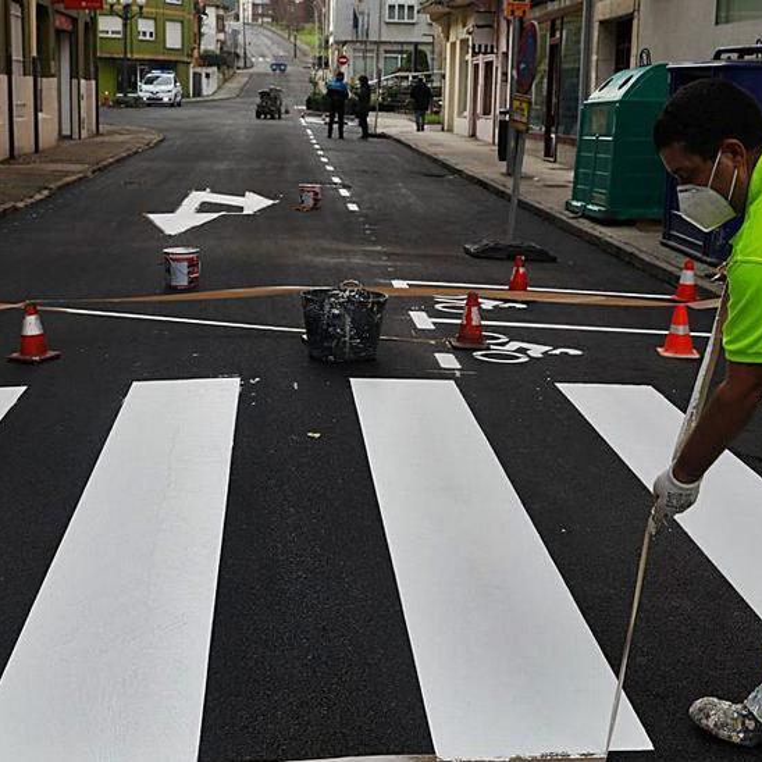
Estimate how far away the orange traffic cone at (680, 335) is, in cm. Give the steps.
Edges: (678, 304), (678, 359)
Real size ≈ 36.8 cm
Apparent size = 359 - 304 = 55 px
Focal length ≈ 1370 px
Depth = focal length * real size / apparent size = 1370 * 36.8 / 55 = 916.7 cm
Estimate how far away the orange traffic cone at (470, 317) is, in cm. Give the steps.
Edges: (469, 292), (468, 349)
Real size ≈ 39.1 cm
Apparent size = sqrt((469 - 468)^2 + (349 - 292)^2) = 57 px
Depth = focal length * real size / apparent size = 1370 * 39.1 / 57 = 939.8 cm
